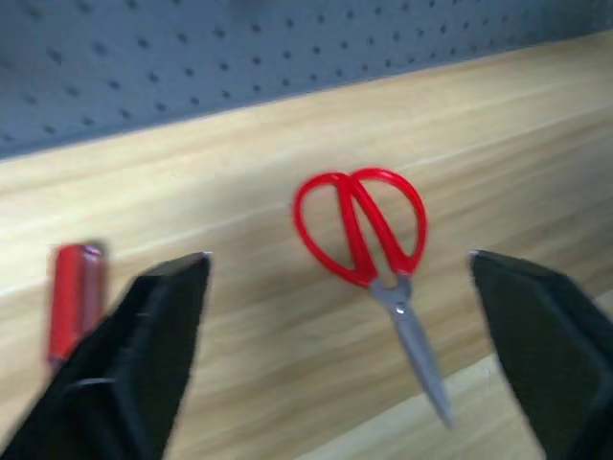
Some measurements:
What depth does the camera see the scissors at (x=362, y=230) at?
Depth: 250 mm.

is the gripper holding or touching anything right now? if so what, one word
Nothing

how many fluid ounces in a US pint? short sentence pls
There are 16 US fluid ounces in a US pint.

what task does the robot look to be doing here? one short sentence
It looks like the gripper is moving in to pick something up off the wooden surface.

Along the viewing direction, how far away is the point at (x=220, y=68)?
Depth: 275 mm.

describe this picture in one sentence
A slightly blurry view past two dark gripper fingers shows red-handled scissors and a red cylindrical object on a wooden surface, with a dark perforated panel behind.

Tell me the distance between the point at (x=134, y=15) and the scissors at (x=362, y=230).
Somewhere around 192 mm.

